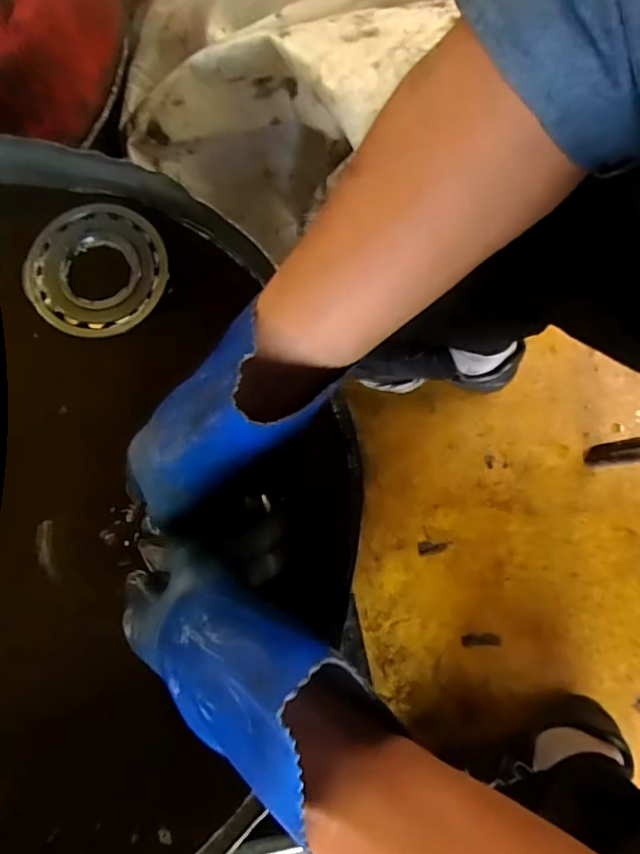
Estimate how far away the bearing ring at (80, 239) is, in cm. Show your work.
Endpoints: (22, 270), (169, 270)
Real size: about 12.2 cm
Apparent size = 169 - 22 = 147 px
Focal length: about 560 px
Depth = focal length * real size / apparent size = 560 * 12.2 / 147 = 46.5 cm
